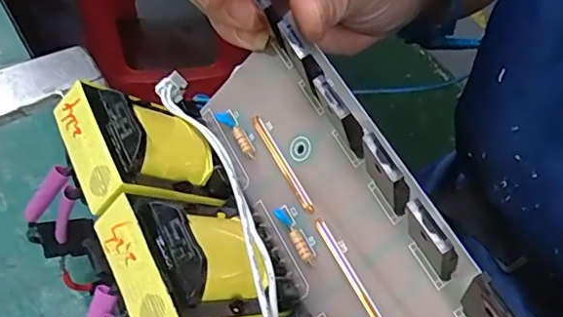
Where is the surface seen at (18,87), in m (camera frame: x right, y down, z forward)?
(-0.139, -0.037, 0.307)

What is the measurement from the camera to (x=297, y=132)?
191mm

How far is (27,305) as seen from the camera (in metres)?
0.240

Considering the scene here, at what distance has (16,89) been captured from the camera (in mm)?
307

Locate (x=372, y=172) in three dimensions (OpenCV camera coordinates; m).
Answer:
(0.029, 0.005, 0.168)

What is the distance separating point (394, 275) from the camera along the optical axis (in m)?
0.160

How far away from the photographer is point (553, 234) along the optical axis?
0.196m

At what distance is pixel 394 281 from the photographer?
160 millimetres

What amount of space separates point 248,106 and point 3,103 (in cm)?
16.3

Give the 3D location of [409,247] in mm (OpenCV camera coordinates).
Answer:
(38, 26, 158)

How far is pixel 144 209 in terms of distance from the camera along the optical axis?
0.159 metres

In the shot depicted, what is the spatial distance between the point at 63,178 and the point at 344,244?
9.4cm

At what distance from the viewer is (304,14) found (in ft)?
0.592

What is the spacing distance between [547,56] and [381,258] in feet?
0.313

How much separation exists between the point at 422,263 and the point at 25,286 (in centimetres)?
17.8

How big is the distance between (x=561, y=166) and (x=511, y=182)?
23mm

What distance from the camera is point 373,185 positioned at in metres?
0.168

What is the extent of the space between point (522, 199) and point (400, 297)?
8.0 centimetres
